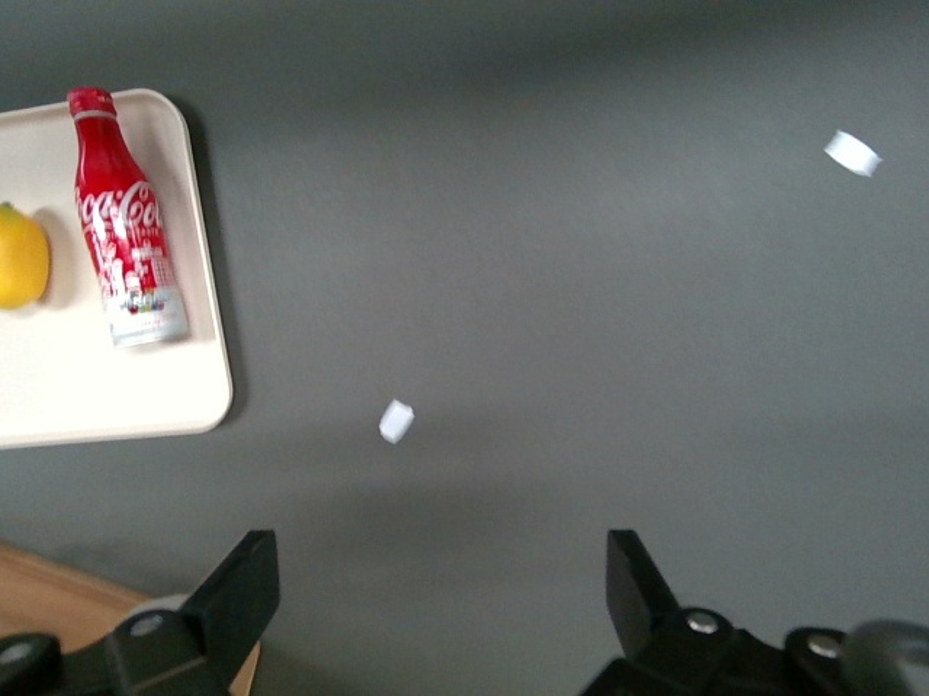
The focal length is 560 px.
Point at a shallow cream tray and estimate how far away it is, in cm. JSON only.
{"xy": [87, 415], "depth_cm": 47.3}
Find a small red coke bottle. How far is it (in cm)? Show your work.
Position in the image: (127, 218)
Edges: (86, 88), (153, 341)
Apparent size = √((153 - 86)² + (341 - 88)²) = 262 px
True size ≈ 18.9 cm
Distance = focal length · true size / apparent size = 560 · 18.9 / 262 = 40.4 cm
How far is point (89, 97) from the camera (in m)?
0.401
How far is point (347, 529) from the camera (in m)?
0.459
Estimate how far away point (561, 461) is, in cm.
43.1
